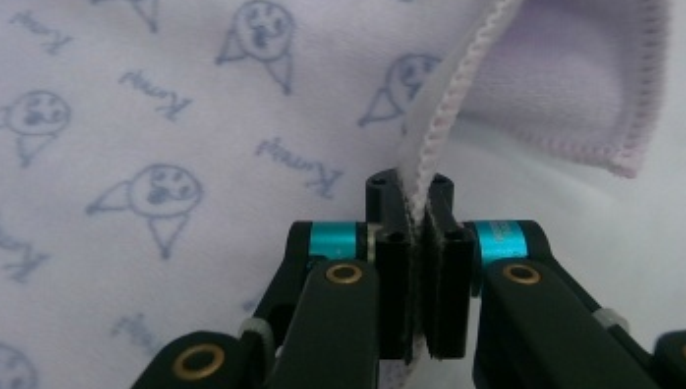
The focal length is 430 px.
Question: closest to cam between the point at (639, 138) and the point at (213, 150)?
Answer: point at (639, 138)

Question: Depth to the point at (447, 287), please. In inches, please. Digits only.
Answer: 3.0

Question: how far is the point at (146, 338) from the point at (639, 138) in real life
In inches, please. Digits only.
Answer: 5.3

Question: What is the depth value of the point at (311, 146) (inches)? Digits only.
Answer: 5.1

Question: Please tell me the depth of the point at (484, 120) as seen from the camera. In inches, please. Digits only.
Answer: 4.6

Question: please estimate depth for the point at (667, 177)
In inches, please. Digits only.
Answer: 4.6

Question: Report the point-to-point distance between the point at (213, 150) and the point at (667, 177). In inches, please. Digits only.
Answer: 5.3

Question: What distance is the point at (146, 338) from the camera at (inches)? Digits only.
Answer: 4.3

